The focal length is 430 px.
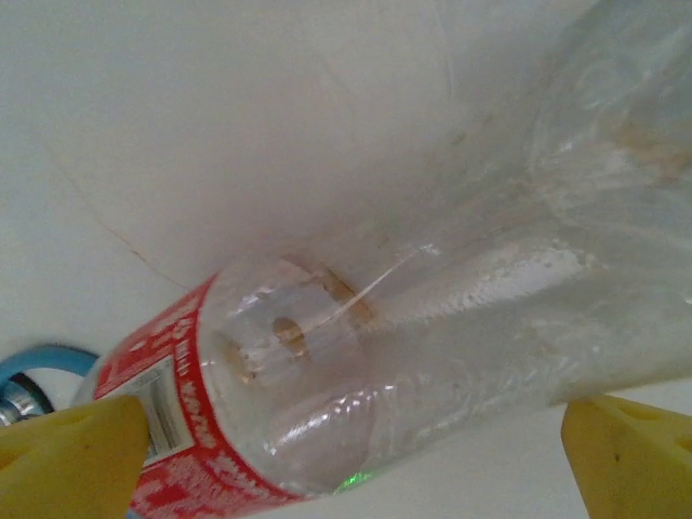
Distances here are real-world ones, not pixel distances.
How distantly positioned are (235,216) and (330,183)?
0.04 m

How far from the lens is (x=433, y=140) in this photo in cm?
11.0

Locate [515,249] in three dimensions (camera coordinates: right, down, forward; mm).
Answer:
(44, -3, 111)

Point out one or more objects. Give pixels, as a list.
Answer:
- clear red-label bottle (357,369)

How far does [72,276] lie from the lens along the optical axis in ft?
0.57

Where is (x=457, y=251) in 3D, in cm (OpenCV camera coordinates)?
(3.1, -0.2, 11.7)

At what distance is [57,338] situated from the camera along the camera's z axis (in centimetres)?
19.1

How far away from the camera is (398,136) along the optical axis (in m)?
0.11

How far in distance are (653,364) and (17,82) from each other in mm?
218

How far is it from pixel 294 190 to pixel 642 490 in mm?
105

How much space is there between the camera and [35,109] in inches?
5.86

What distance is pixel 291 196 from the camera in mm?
128

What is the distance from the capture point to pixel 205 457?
8.8cm

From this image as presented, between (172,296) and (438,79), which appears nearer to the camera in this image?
(438,79)

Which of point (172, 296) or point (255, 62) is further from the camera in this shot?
point (172, 296)

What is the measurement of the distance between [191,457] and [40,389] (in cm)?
16.5

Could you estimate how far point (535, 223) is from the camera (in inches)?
4.28

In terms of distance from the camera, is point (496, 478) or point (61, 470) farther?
point (496, 478)
